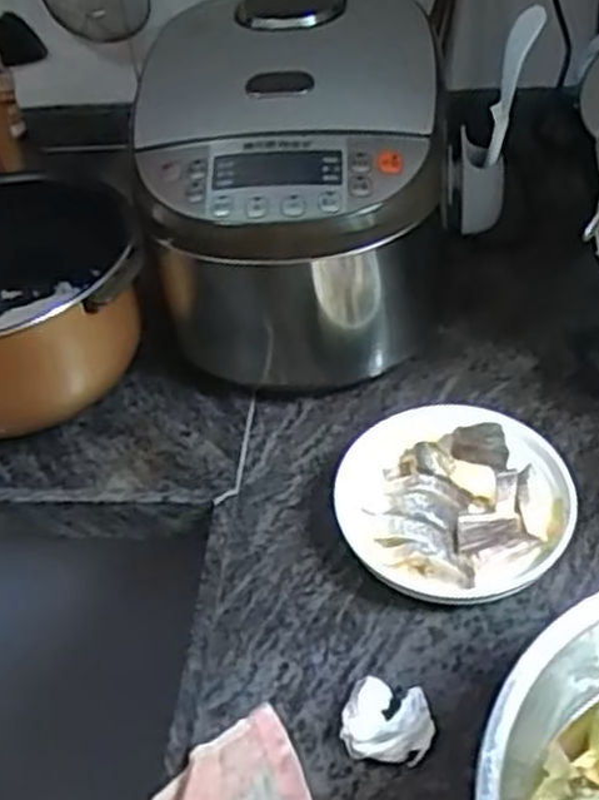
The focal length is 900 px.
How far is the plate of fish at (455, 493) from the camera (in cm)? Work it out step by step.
Edge pixels: (333, 504), (578, 504)
Actual size ≈ 18.2 cm
Size in the image = 578 - 333 = 245 px
Distance from the camera = focal length · actual size / size in the image = 900 · 18.2 / 245 = 66.9 cm
